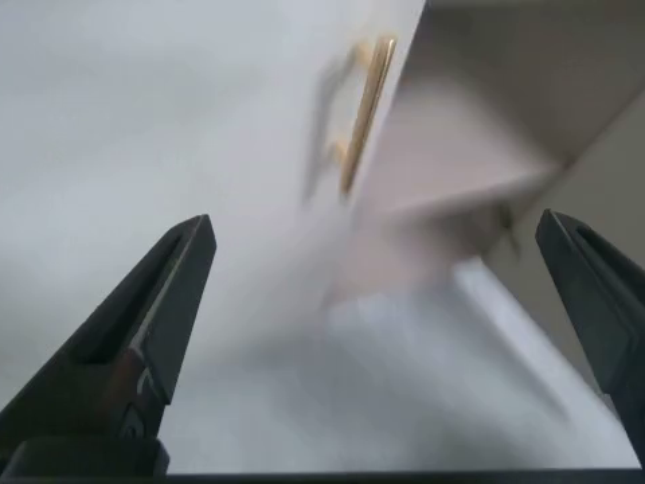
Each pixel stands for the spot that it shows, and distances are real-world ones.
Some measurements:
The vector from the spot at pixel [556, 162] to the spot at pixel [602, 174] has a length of 67 mm.
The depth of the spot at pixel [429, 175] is 569 mm.
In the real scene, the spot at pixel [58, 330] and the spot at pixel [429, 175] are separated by 452 mm, point to point.
